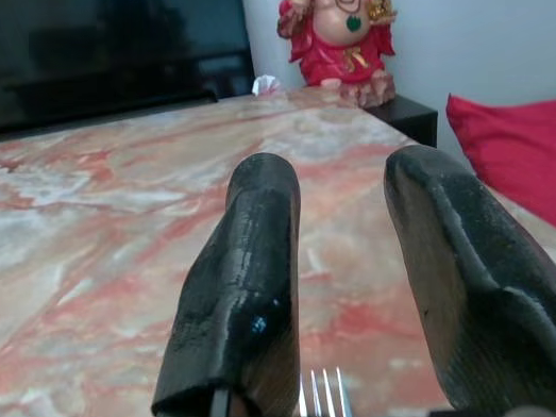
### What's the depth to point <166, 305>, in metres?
~0.299 metres

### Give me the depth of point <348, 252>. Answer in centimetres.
~32.0 centimetres

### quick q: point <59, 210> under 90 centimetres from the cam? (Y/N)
Y

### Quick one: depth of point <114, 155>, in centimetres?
~61.9 centimetres

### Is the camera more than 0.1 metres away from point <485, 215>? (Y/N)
N

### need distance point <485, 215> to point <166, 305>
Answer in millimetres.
~265 millimetres

